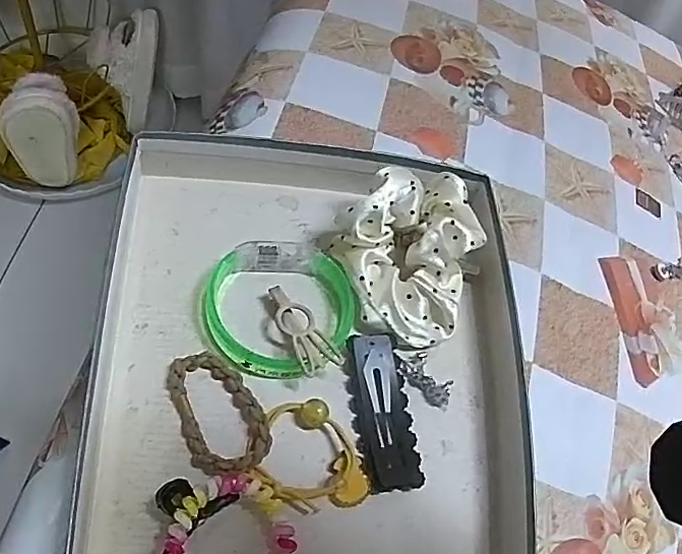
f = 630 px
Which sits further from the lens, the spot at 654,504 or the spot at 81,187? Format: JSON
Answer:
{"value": "spot at 81,187"}
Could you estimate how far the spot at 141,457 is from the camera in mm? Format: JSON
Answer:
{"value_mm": 278}
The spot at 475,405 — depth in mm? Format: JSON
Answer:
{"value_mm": 333}
